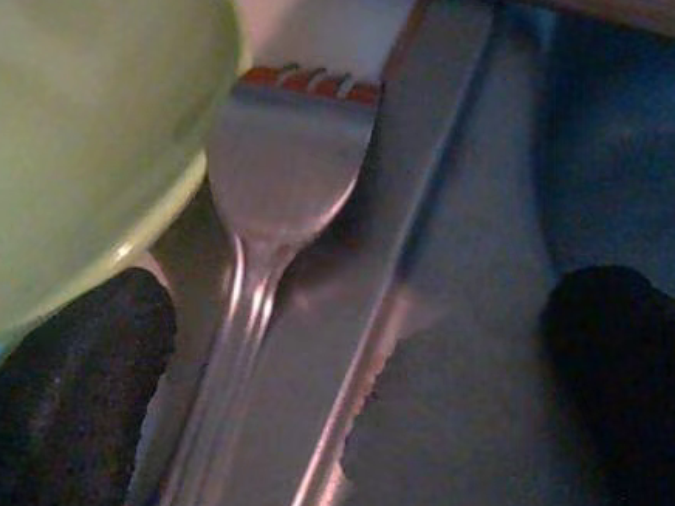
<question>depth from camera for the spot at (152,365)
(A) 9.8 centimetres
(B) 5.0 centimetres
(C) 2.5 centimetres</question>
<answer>(A)</answer>
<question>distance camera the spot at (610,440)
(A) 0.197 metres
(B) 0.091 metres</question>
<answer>(B)</answer>
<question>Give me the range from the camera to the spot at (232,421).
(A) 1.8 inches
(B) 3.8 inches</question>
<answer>(B)</answer>
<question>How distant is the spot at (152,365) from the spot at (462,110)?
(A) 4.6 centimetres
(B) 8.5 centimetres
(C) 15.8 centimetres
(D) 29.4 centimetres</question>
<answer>(B)</answer>
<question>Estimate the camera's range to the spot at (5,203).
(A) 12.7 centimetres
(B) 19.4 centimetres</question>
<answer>(A)</answer>
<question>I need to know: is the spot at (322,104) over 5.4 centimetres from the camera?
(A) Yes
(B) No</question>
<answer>(A)</answer>
